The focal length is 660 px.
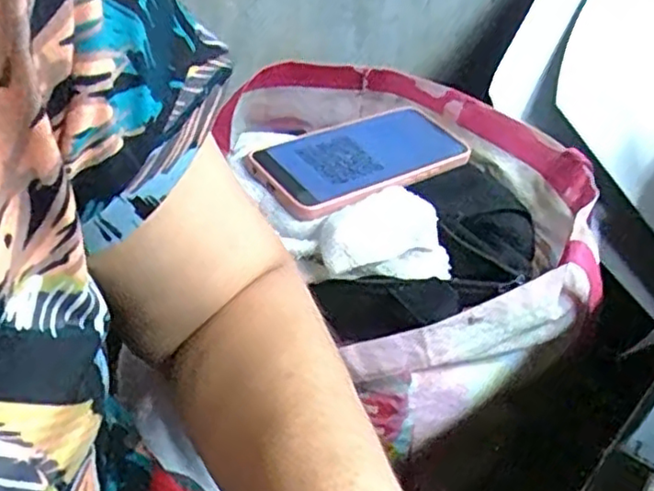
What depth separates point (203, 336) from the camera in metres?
0.30

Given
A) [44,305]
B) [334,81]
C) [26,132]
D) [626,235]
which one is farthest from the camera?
[626,235]

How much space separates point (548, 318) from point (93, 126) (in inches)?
12.39

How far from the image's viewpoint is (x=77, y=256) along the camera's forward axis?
23.5cm

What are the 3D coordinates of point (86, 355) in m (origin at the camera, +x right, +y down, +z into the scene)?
(-0.091, 0.042, 0.250)

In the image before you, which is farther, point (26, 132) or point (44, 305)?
point (44, 305)

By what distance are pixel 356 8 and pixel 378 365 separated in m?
0.52

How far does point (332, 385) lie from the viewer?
0.27 metres

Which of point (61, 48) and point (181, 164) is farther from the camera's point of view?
point (181, 164)

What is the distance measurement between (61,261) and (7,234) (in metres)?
0.02

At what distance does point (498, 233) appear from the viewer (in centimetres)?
46.0

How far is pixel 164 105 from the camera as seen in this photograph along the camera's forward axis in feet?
0.82

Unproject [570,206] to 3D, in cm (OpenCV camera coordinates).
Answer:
(18.7, -3.0, 50.4)

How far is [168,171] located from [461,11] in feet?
2.75

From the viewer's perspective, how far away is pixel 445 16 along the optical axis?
964mm

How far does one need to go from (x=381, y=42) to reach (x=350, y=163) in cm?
41.0

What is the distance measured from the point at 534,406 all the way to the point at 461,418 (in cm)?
5.6

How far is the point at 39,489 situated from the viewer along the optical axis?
232mm

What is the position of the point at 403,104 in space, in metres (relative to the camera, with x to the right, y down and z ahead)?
(0.069, -0.126, 0.591)

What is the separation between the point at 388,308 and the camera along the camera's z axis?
1.316 ft

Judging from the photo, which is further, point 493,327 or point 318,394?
point 493,327

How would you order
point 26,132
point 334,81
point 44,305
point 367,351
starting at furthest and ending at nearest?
point 334,81 > point 367,351 > point 44,305 > point 26,132

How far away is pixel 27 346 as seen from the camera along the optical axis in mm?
229
